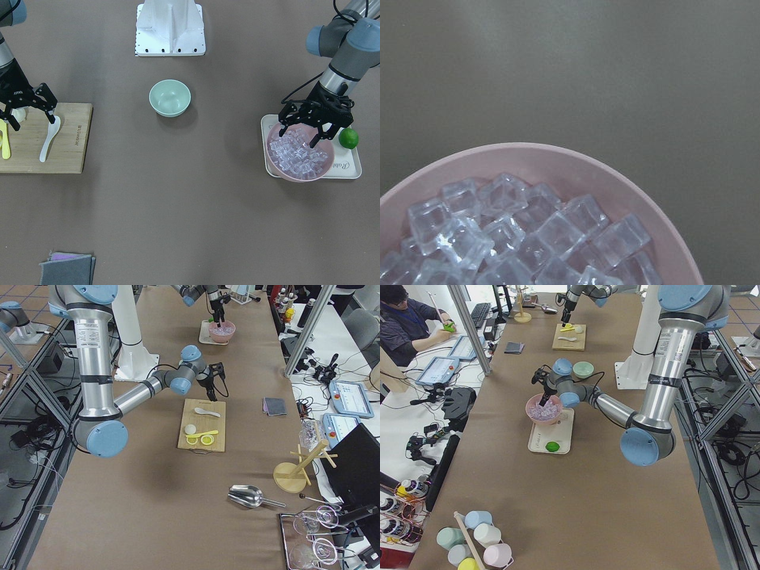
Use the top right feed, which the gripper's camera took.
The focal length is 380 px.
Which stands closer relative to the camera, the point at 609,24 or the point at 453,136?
the point at 453,136

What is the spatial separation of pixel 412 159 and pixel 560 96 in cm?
14.1

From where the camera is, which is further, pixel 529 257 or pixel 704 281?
pixel 704 281

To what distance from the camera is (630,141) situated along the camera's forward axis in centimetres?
34.7

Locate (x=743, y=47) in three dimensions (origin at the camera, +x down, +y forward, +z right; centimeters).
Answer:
(-10.2, 41.2, 18.7)

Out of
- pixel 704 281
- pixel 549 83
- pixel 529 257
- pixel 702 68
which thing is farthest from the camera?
pixel 702 68

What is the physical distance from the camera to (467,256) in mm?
221

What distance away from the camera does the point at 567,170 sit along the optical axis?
0.24 m

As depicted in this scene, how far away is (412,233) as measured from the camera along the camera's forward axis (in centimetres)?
22.0

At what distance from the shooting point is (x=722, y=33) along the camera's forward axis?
16.32 inches

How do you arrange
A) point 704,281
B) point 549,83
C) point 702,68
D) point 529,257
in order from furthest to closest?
1. point 702,68
2. point 549,83
3. point 704,281
4. point 529,257

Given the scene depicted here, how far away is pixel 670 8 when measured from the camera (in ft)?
1.37

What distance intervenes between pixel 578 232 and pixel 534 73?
0.576 ft

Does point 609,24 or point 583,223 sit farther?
point 609,24

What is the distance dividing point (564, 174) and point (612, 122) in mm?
122

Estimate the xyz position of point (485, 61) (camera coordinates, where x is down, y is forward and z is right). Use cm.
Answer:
(-7.7, 35.3, -8.1)

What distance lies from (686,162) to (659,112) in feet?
0.17

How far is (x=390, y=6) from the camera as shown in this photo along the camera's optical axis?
0.36 metres

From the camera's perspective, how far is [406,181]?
7.90 inches

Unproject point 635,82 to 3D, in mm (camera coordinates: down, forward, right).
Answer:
(-59, 372, 65)

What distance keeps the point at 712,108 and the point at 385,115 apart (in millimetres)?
303

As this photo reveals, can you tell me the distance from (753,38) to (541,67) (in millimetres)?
239

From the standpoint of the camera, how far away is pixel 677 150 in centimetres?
35.1
